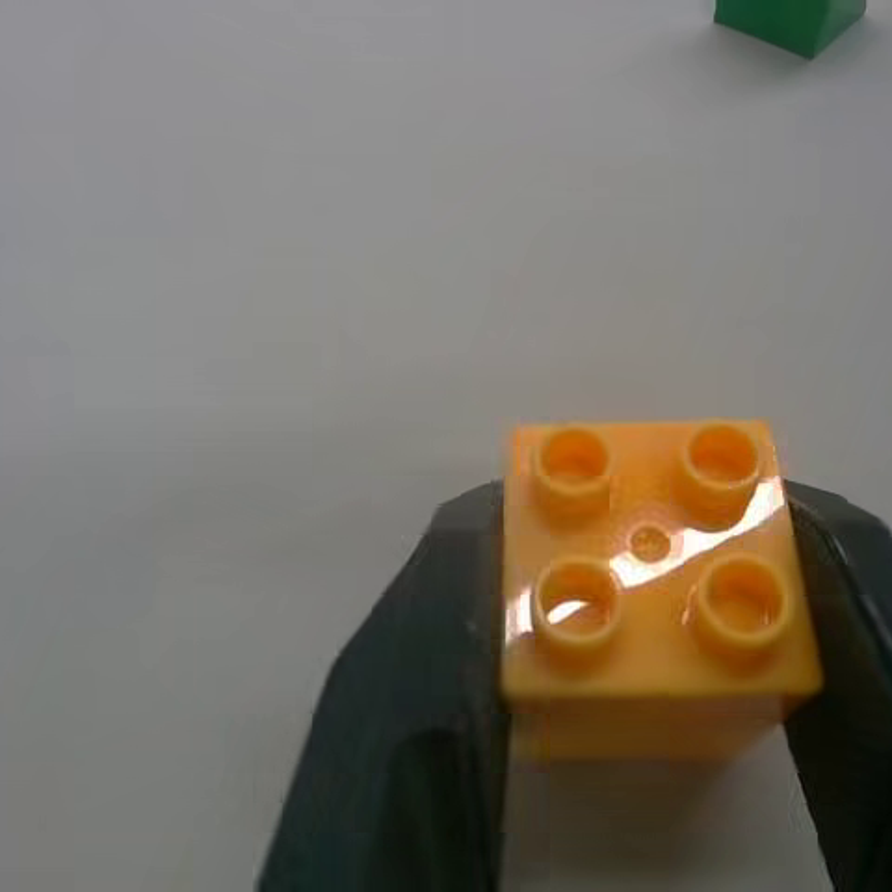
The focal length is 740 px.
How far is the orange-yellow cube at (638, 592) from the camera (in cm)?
7.9
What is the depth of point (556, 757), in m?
0.088
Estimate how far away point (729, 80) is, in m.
0.180
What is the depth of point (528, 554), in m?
0.080
